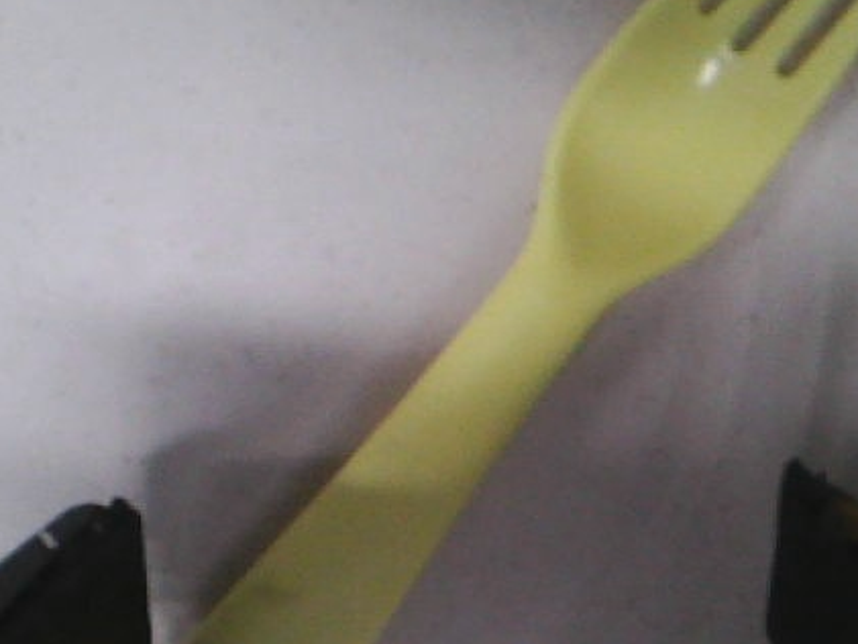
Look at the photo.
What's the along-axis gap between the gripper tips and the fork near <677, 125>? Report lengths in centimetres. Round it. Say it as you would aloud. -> two centimetres
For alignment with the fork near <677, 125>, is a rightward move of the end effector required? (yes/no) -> yes
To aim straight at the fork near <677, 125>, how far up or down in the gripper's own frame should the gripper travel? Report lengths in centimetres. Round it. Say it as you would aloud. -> up by five centimetres
